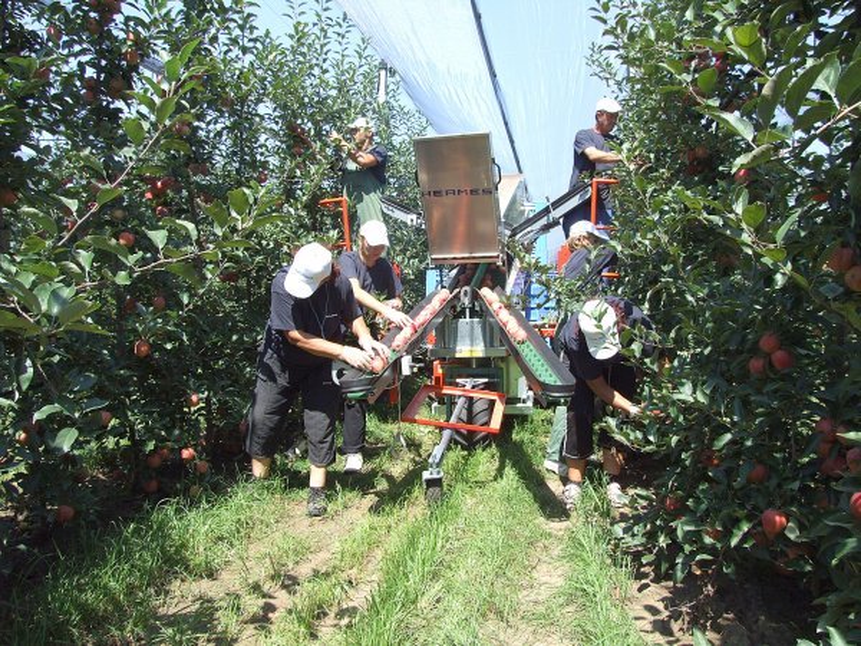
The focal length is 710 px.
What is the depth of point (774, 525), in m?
2.07
